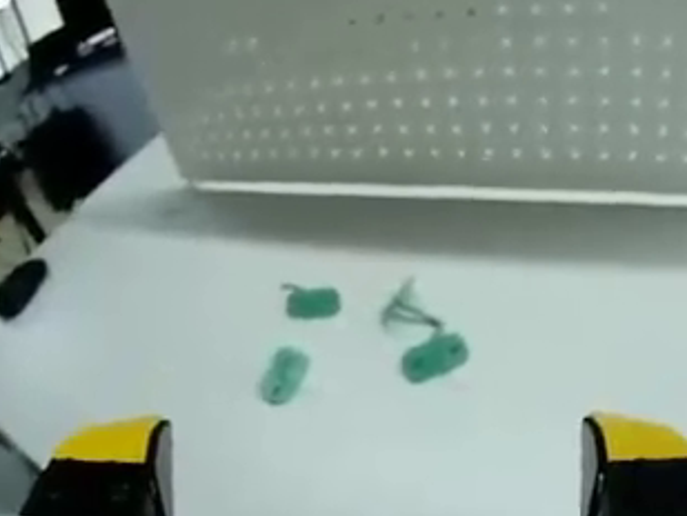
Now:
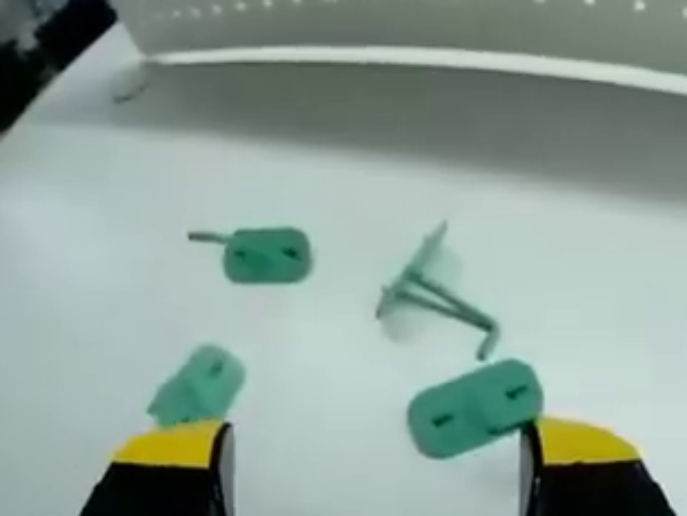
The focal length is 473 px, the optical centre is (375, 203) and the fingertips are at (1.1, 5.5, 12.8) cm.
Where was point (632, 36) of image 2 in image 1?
[531, 170]
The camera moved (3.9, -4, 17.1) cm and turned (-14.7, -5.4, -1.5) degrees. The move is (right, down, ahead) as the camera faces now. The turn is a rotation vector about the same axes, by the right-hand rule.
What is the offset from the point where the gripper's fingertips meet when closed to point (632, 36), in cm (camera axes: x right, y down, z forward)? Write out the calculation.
In image 1: (531, 170)
Lens distortion: too large to triangulate
Estimated depth: about 20.5 cm
Right of the camera: about 13.1 cm
Down from the camera: about -8.5 cm
Offset = (right, down, depth) - fingertips = (13.1, -8.5, 20.5) - (1.1, 5.5, 12.8) = (12.0, -14.0, 7.7) cm
If I closed now, would that point be between the fingertips? no
